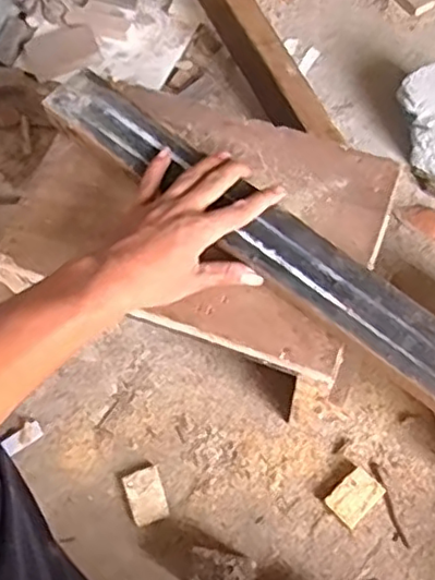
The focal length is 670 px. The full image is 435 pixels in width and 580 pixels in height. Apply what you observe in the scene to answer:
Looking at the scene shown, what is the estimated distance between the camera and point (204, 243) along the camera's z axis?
54.0 cm

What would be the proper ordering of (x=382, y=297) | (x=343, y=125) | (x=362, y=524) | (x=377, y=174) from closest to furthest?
(x=382, y=297) < (x=377, y=174) < (x=362, y=524) < (x=343, y=125)

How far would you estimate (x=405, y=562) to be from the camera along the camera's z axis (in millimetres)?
672

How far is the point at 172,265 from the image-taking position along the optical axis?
52.5cm

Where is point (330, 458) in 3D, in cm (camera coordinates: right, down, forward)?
(12.3, 18.3, 72.3)

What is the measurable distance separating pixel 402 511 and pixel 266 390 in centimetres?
19.4

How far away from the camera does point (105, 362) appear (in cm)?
79.0

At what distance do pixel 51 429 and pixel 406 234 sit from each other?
0.478 m

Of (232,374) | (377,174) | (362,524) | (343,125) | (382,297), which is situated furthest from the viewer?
(343,125)

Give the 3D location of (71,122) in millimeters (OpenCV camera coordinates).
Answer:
(-132, -152, 623)

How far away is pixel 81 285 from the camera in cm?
48.2

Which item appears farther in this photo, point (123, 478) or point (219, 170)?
point (123, 478)

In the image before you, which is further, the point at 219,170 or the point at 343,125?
the point at 343,125

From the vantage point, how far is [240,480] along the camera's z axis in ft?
2.372

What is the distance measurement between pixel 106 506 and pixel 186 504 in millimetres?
85

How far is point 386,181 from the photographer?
24.26 inches

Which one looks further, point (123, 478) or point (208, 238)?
point (123, 478)

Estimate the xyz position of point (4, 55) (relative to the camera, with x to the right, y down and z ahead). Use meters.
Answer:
(-0.299, -0.332, 0.975)

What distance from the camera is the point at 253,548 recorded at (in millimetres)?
694

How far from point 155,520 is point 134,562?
4.5 cm

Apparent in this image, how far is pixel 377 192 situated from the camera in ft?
2.005

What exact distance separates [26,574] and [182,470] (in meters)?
0.233

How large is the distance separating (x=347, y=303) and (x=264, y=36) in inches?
18.25
